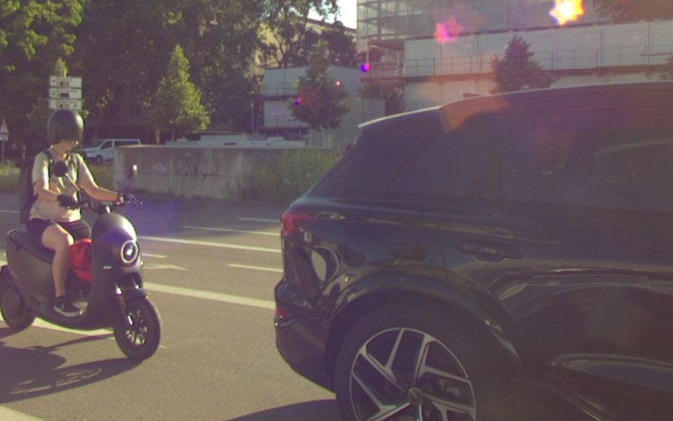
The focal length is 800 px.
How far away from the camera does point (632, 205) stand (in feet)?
10.2

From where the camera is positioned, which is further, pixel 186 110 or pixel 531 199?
pixel 186 110

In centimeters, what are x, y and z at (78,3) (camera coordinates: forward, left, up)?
(6549, 2226, 1723)

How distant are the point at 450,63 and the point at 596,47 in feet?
29.1

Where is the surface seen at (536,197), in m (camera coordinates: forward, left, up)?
(3.28, -0.75, 0.06)

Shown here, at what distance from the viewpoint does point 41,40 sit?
190 feet

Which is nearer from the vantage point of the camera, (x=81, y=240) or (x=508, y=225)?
(x=508, y=225)

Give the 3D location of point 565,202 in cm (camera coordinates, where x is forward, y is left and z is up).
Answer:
(324, -85, 4)

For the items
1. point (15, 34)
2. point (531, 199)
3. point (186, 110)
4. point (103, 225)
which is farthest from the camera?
point (15, 34)

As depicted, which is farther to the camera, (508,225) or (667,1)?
(667,1)

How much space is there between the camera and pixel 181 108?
129 feet

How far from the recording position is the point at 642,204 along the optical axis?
307cm

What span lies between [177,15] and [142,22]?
7.22 meters

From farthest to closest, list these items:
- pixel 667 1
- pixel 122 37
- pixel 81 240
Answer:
pixel 122 37 → pixel 667 1 → pixel 81 240

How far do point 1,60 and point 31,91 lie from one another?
3850 mm

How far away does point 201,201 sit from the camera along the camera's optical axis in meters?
16.7

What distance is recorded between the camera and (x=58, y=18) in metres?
69.2

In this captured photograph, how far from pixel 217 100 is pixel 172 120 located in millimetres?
36840

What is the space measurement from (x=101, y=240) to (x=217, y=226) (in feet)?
24.1

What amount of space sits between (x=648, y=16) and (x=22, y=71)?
53.0 m

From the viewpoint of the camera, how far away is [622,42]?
4826cm

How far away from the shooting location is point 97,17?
7346cm

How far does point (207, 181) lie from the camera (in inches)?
662
